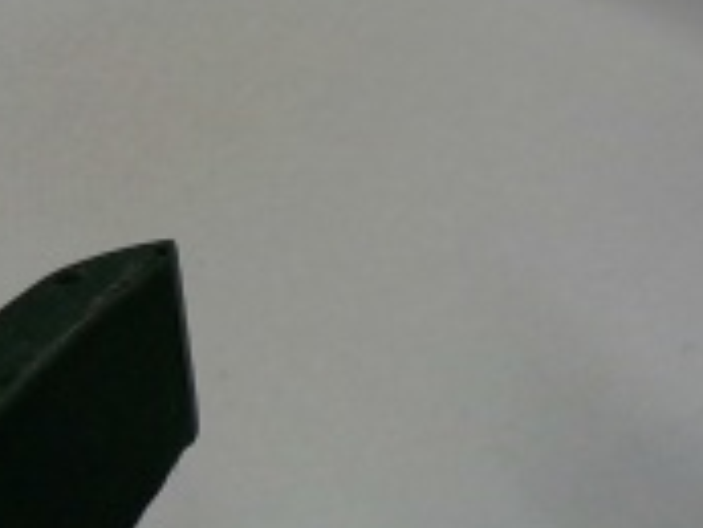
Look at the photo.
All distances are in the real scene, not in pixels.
| Euclidean the spot at pixel (172, 375)–the spot at pixel (282, 168) | 12.7cm |
| closer: the spot at pixel (363, 326) or the spot at pixel (26, 188) | the spot at pixel (363, 326) |
| the spot at pixel (282, 168) z distance from camera | 21.8cm |
| the spot at pixel (172, 375) depth estimate | 9.5cm |
| lens-to-spot at pixel (335, 375) distance | 17.4cm |
| the spot at pixel (477, 144) depth from viewpoint | 20.0cm |
